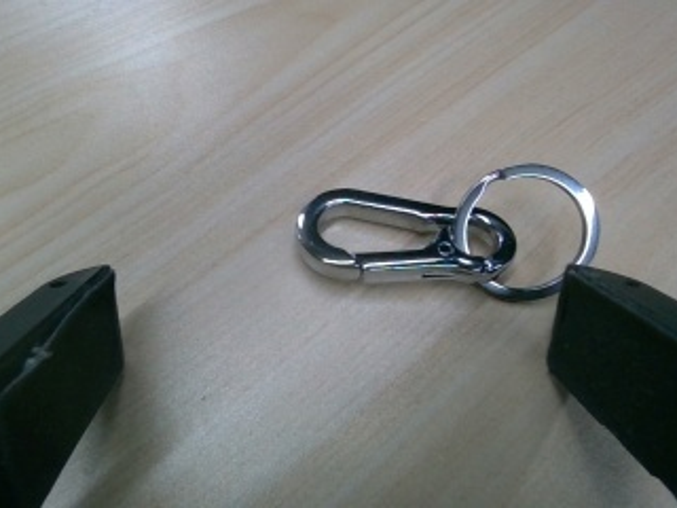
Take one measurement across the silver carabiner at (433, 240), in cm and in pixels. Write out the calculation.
Physical size ≈ 5.1 cm
Opposite edges: (296, 230), (516, 247)
Size in the image = √((516 − 296)² + (247 − 230)²) = 221 px
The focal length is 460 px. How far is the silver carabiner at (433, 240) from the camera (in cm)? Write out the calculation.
Distance = focal length × physical size ÷ size in the image = 460 × 5.1 ÷ 221 = 10.6 cm
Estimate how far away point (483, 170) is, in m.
0.122
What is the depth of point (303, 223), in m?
0.110
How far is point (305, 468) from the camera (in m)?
0.090
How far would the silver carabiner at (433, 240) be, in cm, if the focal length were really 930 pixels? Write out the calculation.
Distance = focal length × physical size ÷ size in the image = 930 × 5.1 ÷ 221 = 21.5 cm
